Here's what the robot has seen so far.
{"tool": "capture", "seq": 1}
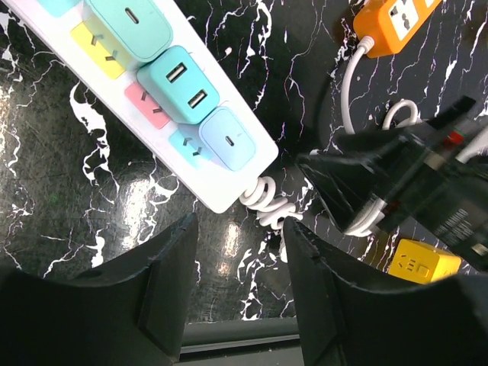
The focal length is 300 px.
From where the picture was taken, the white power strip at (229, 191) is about 24 cm away.
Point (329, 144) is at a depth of 32 cm.
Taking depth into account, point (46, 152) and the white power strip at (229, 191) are 13 cm apart.
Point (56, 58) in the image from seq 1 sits 19 cm from the camera.
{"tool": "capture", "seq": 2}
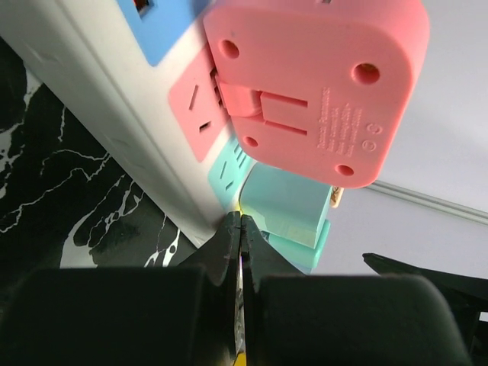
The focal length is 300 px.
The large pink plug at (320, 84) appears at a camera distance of 8 cm.
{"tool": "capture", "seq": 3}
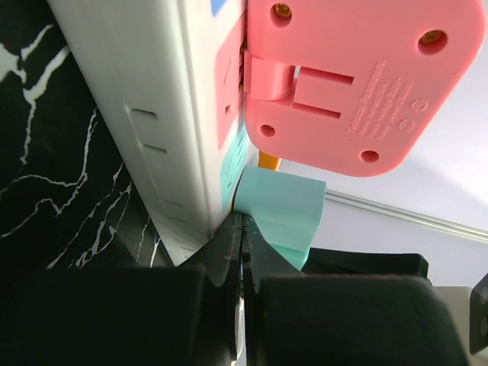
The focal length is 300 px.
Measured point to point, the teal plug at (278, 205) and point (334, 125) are 6 cm apart.
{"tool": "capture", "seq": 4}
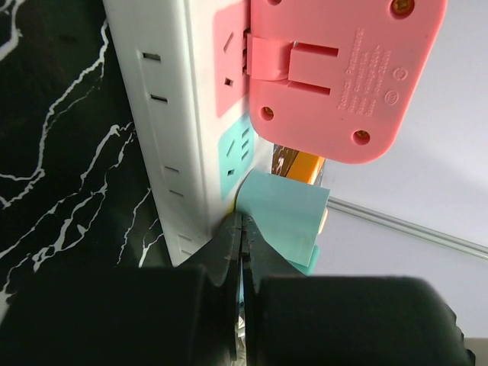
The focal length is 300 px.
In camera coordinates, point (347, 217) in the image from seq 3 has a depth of 97 cm.
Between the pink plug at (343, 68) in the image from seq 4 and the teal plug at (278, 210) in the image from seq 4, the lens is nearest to the pink plug.
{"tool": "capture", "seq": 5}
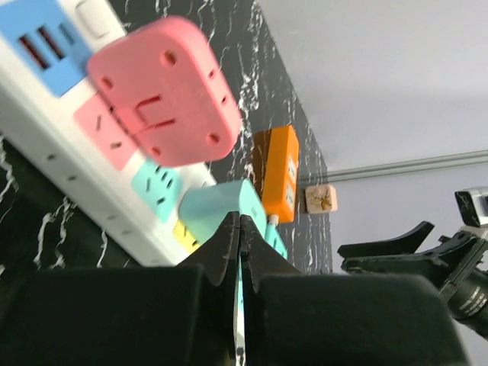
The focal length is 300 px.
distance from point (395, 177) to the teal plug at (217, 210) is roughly 88 cm
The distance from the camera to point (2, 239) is 12 cm.
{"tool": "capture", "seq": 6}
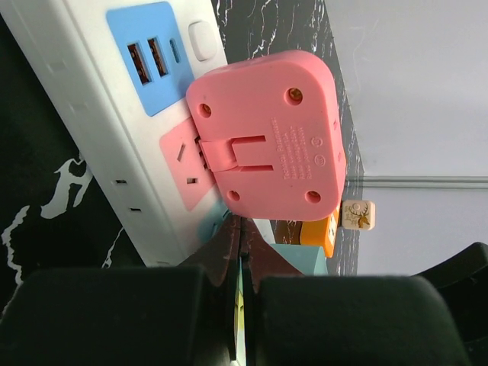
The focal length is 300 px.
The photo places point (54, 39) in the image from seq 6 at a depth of 8 cm.
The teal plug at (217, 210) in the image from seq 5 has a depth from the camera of 18 cm.
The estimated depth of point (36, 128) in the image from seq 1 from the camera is 20 cm.
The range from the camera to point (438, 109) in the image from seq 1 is 40 cm.
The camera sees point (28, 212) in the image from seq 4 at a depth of 8 cm.
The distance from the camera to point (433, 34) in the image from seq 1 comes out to 36 cm.
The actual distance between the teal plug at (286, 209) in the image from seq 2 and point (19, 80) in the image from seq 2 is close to 11 cm.
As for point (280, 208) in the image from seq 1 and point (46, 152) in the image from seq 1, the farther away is point (280, 208) in the image from seq 1.
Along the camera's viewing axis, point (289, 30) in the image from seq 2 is 7 cm out.
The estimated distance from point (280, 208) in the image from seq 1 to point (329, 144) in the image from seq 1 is 9 cm.
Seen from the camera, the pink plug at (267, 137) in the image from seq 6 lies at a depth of 11 cm.
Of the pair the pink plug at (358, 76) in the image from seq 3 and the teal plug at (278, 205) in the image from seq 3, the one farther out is the teal plug.
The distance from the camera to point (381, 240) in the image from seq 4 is 90 cm.
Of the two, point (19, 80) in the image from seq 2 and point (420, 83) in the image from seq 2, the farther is point (420, 83) in the image from seq 2.
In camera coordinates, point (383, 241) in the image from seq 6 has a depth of 84 cm.
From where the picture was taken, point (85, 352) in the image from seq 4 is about 3 cm away.
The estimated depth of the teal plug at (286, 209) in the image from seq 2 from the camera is 15 cm.
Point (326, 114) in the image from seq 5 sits 75 cm from the camera.
